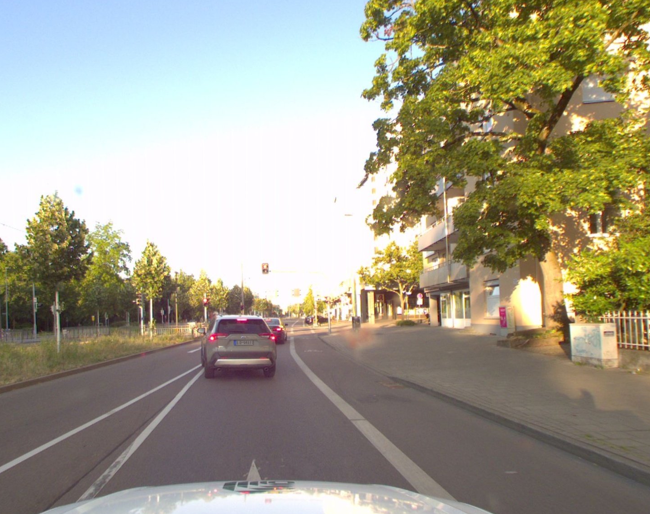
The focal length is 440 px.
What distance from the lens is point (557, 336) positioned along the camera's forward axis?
1588cm

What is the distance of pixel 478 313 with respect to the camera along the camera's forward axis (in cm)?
2445

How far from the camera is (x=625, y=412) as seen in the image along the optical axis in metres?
6.47

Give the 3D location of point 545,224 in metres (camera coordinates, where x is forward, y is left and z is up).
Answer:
(16.86, -7.36, 0.99)

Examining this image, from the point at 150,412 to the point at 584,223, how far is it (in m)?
19.4

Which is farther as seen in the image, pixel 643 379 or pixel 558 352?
pixel 558 352

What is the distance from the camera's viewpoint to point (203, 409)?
23.0 ft

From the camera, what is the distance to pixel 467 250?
14.9 metres

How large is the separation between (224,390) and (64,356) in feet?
25.5

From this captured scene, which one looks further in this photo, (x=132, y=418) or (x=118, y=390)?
(x=118, y=390)

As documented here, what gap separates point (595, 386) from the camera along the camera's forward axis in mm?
8521

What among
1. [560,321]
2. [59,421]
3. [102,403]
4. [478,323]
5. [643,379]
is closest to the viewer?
[59,421]

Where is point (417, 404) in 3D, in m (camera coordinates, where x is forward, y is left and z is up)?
(7.84, -1.57, -2.58)

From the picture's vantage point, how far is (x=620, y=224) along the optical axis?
18.0 m

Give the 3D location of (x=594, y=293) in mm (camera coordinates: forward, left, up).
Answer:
(11832, -6339, -956)

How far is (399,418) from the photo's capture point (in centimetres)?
673

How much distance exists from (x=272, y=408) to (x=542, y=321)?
1561cm

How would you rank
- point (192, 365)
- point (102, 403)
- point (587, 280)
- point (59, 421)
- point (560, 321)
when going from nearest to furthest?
point (59, 421), point (102, 403), point (587, 280), point (192, 365), point (560, 321)

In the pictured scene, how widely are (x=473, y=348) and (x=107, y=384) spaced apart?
1253 cm

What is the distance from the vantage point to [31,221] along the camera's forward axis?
14.2 meters

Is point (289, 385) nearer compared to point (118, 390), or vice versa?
point (118, 390)

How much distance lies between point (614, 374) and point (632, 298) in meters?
1.74

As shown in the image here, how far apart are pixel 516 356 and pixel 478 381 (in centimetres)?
461
